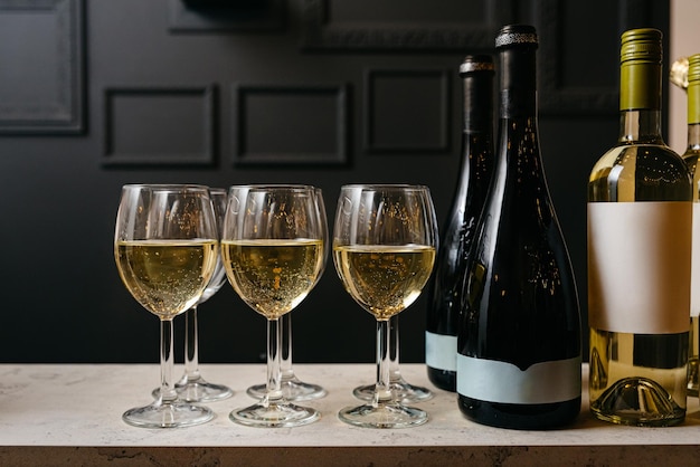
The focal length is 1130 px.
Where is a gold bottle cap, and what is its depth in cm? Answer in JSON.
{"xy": [641, 46], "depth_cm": 85.3}
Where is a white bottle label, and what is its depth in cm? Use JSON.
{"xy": [640, 266], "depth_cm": 85.1}
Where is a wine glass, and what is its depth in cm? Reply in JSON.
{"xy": [385, 276], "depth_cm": 87.9}
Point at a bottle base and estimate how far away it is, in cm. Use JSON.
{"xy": [520, 413], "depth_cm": 84.5}
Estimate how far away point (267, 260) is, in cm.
86.6
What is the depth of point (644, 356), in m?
0.86
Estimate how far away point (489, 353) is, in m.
0.86
